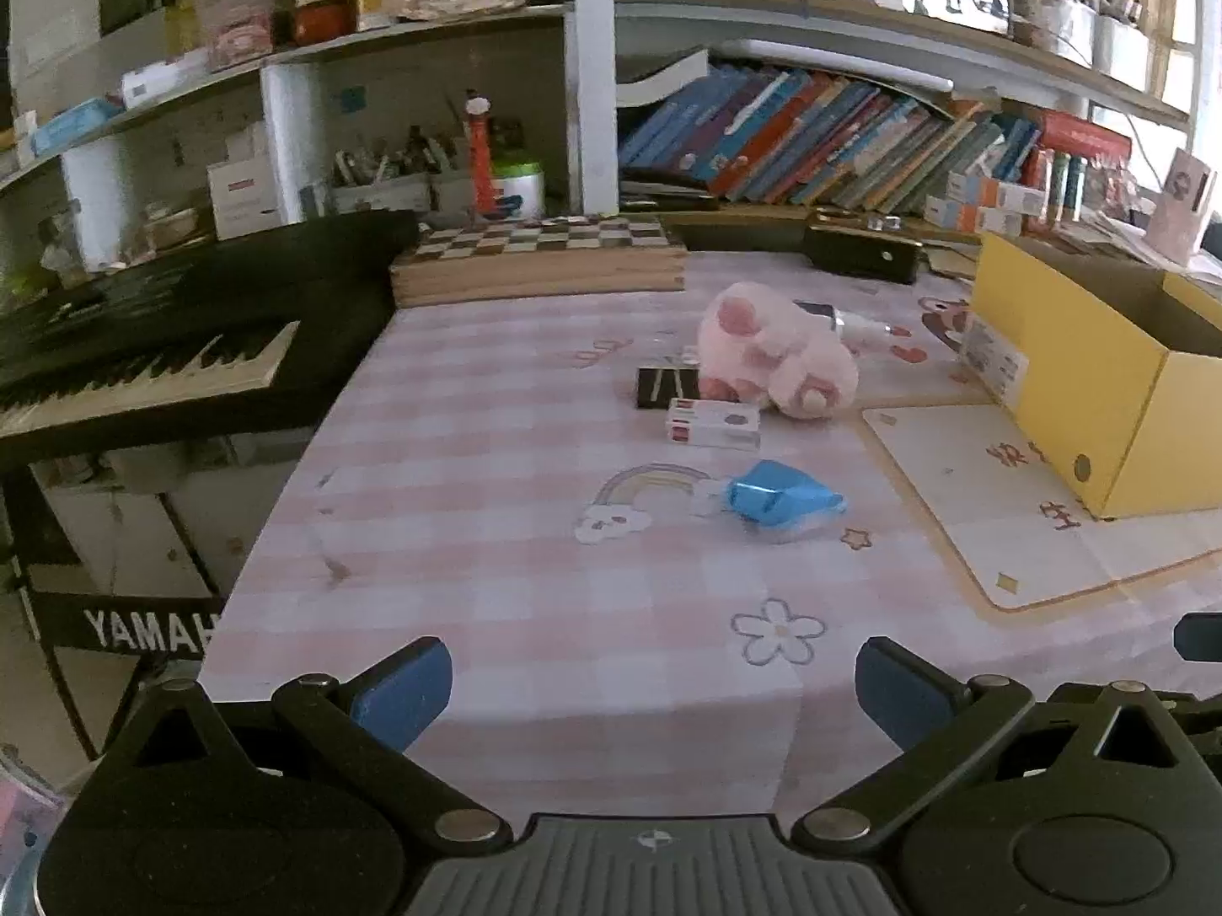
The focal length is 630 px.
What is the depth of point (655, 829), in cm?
6.0
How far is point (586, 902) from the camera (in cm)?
4.9
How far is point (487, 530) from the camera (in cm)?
31.4
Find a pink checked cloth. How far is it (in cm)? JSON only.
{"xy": [506, 523], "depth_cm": 31.9}
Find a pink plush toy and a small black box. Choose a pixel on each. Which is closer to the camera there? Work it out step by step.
Pink plush toy: pixel (776, 350), depth ≈ 36.5 cm
Small black box: pixel (667, 386), depth ≈ 40.6 cm
Comparison: 36.5 < 40.6
Closer: pink plush toy
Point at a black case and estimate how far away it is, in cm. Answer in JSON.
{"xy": [860, 249], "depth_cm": 62.6}
